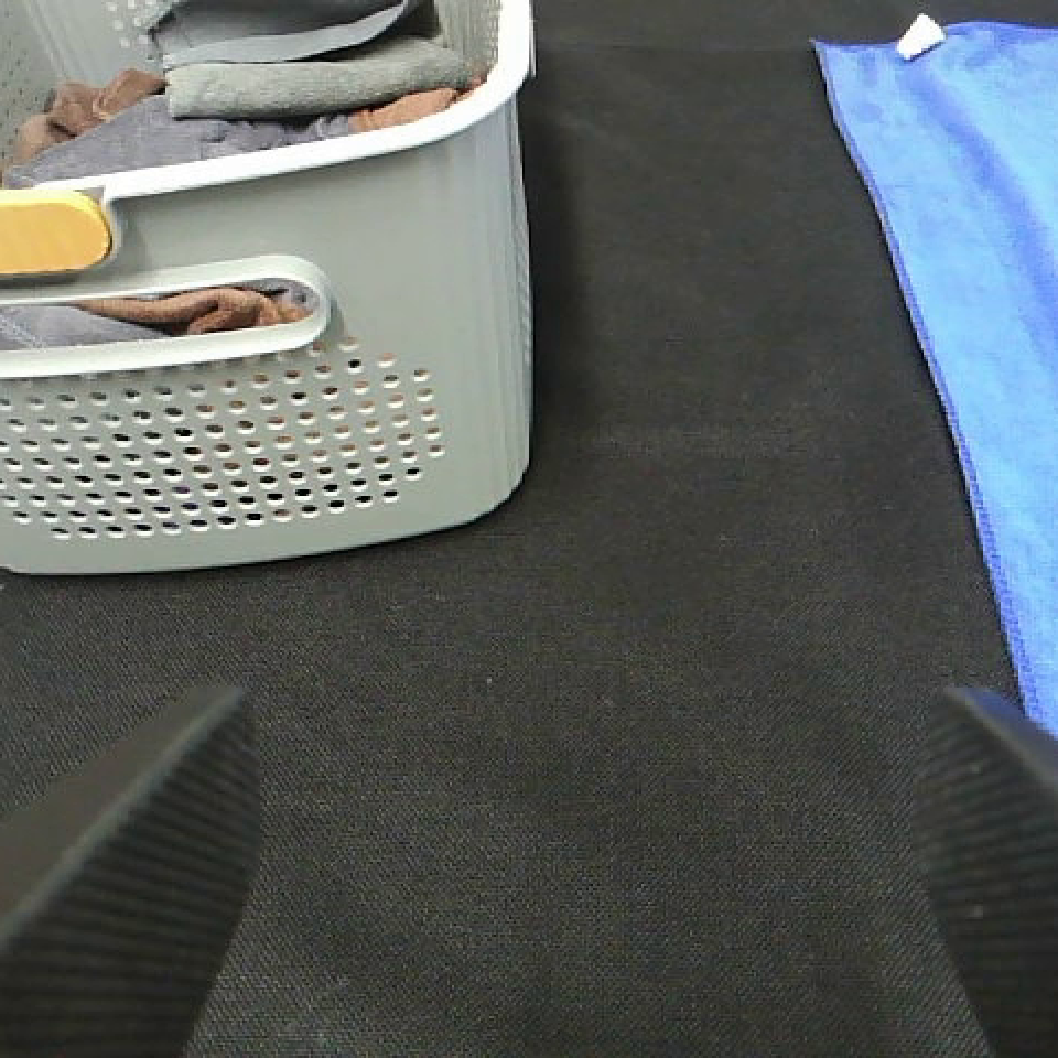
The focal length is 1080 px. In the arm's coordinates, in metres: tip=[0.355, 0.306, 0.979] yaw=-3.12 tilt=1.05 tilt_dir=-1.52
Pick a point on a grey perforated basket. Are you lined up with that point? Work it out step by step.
Grey perforated basket: pixel (221, 444)
Where the gripper would land, going straight down: below the image
Gap right in the image ~ -0.135 m
Gap up in the image ~ 0.200 m
Image right, in the arm's axes = (cos(yaw), sin(yaw)) = (cos(-3.12), sin(-3.12)) = (-1.000, -0.022)
Image up, in the arm's axes = (-sin(yaw), cos(yaw)) = (0.022, -1.000)
Move = gap right * image right + gap up * image up = -0.135 * (-1.000, -0.022) + 0.200 * (0.022, -1.000) = (0.139, -0.197) m
Goal = tip + move = (0.355, 0.306) + (0.139, -0.197) = (0.494, 0.109) m
Length of the move = sqrt(0.139**2 + (-0.197)**2) = 0.241 m
Lined up (within 0.02 m)? 0.241 >= 0.02, so no
